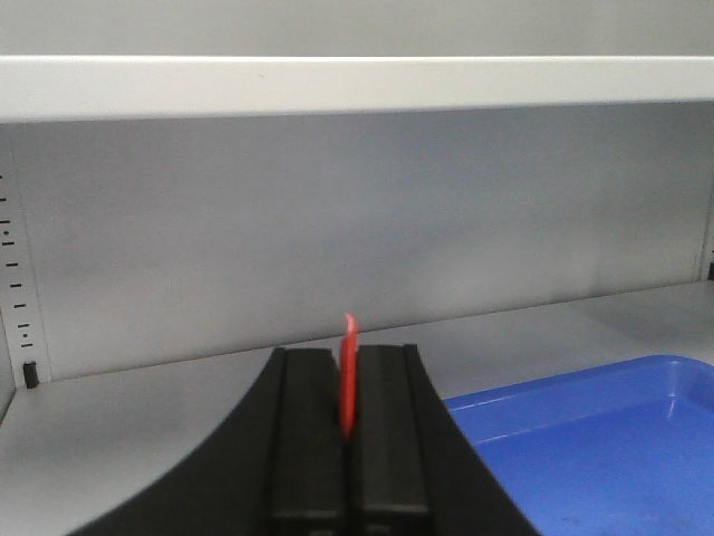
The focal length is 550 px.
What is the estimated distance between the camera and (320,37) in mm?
536

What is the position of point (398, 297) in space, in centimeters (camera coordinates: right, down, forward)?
(6.5, 6.2, 63.6)

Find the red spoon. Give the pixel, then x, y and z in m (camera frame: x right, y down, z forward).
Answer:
(348, 385), at (0.001, 0.025, 0.098)

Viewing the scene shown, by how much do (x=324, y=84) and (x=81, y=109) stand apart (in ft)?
0.251

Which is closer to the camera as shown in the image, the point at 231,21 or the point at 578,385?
the point at 578,385

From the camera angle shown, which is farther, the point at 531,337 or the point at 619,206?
the point at 619,206

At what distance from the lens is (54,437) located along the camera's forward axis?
1.462 feet

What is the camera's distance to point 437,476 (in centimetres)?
7.6

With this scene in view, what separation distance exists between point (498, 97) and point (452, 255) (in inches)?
17.55

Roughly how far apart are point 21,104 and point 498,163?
0.545 m

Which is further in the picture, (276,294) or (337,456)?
(276,294)

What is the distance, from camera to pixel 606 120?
2.171 ft

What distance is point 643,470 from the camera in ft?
1.284

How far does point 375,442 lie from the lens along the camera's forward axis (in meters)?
0.084

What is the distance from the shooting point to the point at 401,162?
0.595m

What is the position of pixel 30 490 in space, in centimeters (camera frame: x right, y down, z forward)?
(-21.7, 17.2, 38.6)

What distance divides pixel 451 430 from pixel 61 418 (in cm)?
47.7

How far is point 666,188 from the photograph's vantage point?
71.6 centimetres
